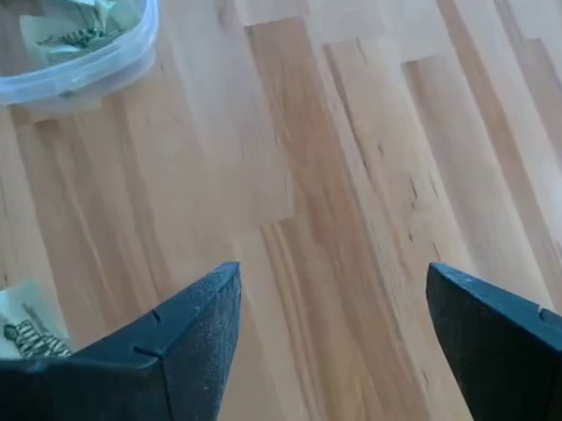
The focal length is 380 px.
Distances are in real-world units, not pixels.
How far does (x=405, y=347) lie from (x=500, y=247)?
3.45 inches

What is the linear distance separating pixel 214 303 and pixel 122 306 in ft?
0.437

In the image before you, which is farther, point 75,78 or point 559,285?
point 559,285

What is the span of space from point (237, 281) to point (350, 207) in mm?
131

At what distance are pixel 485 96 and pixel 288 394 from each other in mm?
222

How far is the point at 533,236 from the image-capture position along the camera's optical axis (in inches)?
9.14

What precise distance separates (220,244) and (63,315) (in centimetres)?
8.2

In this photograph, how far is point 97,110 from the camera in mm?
209

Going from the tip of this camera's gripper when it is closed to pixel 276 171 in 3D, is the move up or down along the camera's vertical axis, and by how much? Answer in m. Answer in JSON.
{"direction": "up", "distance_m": 0.041}

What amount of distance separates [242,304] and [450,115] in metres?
0.174

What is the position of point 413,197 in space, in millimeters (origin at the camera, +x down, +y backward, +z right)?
(-8, -226, 80)

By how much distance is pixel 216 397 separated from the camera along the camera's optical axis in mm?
86

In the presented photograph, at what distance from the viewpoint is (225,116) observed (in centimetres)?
21.8

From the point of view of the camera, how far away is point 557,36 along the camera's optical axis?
10.23 inches

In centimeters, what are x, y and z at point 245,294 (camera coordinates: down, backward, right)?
(4.5, -20.4, -1.9)

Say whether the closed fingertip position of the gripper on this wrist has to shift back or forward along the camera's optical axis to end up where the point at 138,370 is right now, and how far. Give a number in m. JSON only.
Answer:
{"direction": "back", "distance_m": 0.054}

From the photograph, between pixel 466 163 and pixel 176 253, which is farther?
pixel 466 163

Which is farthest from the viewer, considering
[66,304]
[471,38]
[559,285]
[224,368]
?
[471,38]

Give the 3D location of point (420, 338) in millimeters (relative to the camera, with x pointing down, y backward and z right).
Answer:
(73, -212, 80)

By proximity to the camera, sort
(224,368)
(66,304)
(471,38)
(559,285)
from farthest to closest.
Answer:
(471,38)
(559,285)
(66,304)
(224,368)

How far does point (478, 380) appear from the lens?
79mm

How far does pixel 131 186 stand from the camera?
0.672 feet

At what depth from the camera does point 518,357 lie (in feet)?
0.216

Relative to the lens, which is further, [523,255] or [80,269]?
[523,255]

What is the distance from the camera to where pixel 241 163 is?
215mm

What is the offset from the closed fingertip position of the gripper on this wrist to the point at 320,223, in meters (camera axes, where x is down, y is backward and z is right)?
(-0.011, -0.107, 0.006)

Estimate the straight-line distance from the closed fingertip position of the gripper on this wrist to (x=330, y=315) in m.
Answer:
0.107
